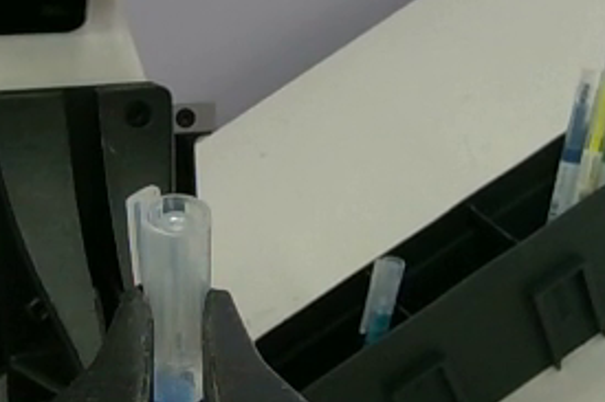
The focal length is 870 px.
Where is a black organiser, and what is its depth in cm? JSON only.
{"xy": [507, 291], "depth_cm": 44.9}
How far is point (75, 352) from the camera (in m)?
0.209
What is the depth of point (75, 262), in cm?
22.0
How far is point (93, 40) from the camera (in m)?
0.259
